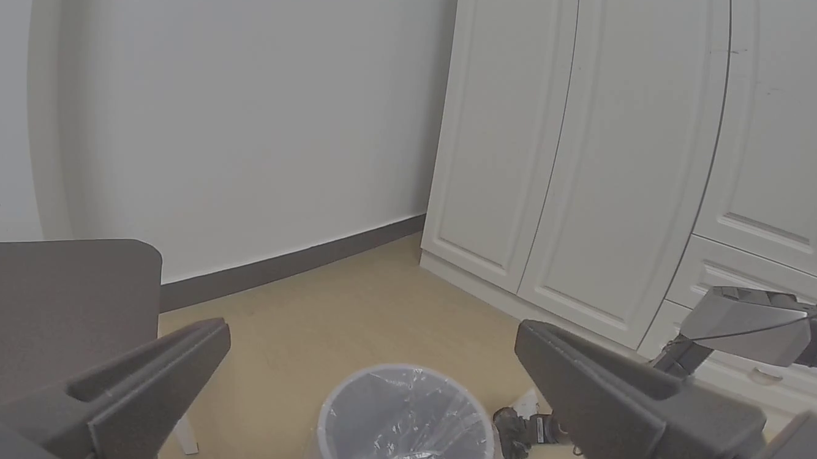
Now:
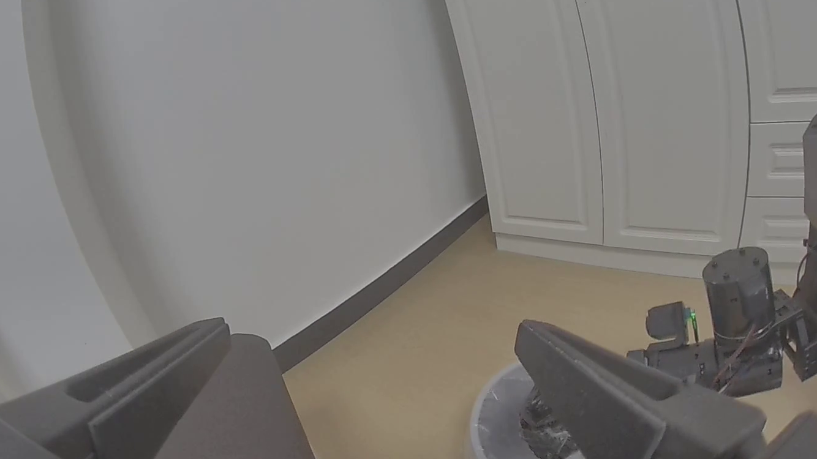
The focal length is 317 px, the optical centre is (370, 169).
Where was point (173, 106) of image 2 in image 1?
[162, 18]
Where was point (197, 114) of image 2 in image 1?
[182, 33]
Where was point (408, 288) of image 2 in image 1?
[322, 271]
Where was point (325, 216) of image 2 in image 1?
[267, 174]
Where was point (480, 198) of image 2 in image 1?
[420, 214]
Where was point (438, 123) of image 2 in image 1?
[406, 129]
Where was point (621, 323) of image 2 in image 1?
[504, 368]
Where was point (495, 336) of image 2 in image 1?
[385, 342]
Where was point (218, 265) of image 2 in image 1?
[149, 183]
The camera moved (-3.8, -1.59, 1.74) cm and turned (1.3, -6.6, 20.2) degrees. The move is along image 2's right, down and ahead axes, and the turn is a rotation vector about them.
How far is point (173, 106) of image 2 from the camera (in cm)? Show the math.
Match in image 1: (162, 18)
Lens distortion: too large to triangulate
Depth by eye ≈ 63.9 cm
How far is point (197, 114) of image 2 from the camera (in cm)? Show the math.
Match in image 1: (182, 33)
Lens distortion: too large to triangulate
Depth by eye ≈ 67.5 cm
